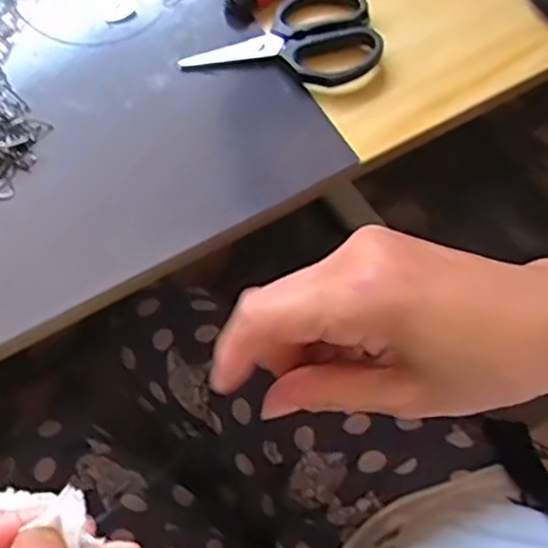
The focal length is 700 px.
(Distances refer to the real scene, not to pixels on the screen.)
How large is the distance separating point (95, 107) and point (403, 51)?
165mm

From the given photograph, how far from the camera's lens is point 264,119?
0.352 meters

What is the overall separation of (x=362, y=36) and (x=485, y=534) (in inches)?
12.01

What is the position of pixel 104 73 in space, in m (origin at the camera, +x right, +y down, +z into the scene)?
(-0.089, -0.105, 0.347)

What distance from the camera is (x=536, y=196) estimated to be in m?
1.280

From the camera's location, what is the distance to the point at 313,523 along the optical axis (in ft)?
1.825

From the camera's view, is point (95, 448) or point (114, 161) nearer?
point (114, 161)

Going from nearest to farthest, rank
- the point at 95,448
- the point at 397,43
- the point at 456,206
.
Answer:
the point at 397,43 → the point at 95,448 → the point at 456,206

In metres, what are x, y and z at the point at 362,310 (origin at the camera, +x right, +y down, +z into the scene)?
(0.031, 0.012, 0.265)

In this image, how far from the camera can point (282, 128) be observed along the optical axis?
352 millimetres

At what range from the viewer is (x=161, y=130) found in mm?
348

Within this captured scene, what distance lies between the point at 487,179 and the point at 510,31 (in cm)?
90.7

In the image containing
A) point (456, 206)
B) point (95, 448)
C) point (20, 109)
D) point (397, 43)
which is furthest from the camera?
point (456, 206)

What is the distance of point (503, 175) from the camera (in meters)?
1.259

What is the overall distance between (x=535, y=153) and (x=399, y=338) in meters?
1.158

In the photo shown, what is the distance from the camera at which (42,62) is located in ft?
1.136

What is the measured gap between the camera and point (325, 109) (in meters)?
0.347

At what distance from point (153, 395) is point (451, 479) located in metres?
0.251

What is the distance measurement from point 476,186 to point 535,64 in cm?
88.5

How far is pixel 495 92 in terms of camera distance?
359 mm

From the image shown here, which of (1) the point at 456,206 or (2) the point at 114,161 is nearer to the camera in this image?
(2) the point at 114,161

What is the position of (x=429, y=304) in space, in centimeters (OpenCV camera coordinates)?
(5.6, 1.0, 26.8)
